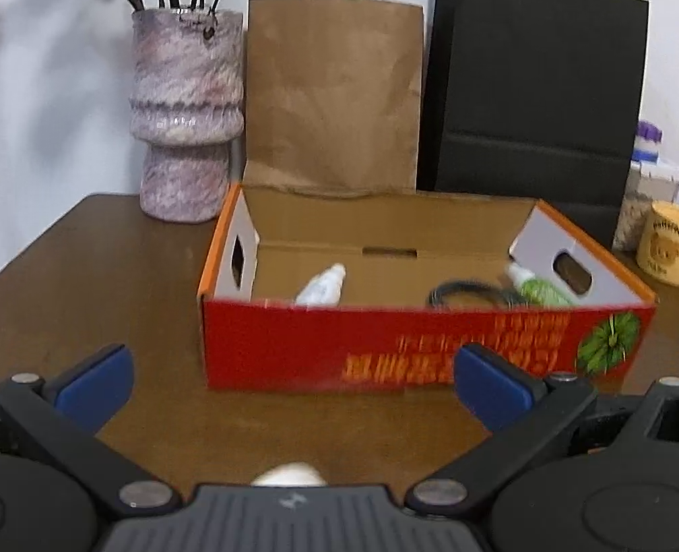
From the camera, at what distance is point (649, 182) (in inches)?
21.89

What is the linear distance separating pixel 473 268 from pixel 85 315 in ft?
1.25

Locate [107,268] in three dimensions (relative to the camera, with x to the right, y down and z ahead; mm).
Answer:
(-220, -4, 443)

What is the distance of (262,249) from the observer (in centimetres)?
50.7

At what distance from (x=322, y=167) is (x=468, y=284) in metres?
0.22

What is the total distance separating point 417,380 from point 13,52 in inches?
26.49

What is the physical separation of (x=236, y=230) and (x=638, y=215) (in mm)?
513

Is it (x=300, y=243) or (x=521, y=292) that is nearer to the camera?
(x=521, y=292)

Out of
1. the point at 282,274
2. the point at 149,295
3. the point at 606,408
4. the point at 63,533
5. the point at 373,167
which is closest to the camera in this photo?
the point at 63,533

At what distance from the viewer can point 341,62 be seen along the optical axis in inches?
20.88

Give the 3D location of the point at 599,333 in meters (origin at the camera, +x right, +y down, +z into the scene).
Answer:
(0.189, 0.046, 0.329)

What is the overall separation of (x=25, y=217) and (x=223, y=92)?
0.41m

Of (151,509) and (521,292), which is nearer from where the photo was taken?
(151,509)

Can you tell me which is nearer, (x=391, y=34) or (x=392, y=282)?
(x=392, y=282)

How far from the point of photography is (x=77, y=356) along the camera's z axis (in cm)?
32.4

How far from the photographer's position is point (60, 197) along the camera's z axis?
654mm

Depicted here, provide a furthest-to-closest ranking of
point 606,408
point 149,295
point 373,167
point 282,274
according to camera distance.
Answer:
point 373,167
point 282,274
point 149,295
point 606,408

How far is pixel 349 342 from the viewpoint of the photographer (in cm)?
30.5

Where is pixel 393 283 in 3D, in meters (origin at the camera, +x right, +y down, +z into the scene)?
(0.052, 0.007, 0.480)

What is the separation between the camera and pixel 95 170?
2.095ft

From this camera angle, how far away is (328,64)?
532mm

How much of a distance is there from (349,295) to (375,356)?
141 mm

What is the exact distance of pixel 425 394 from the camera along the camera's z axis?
1.101 ft
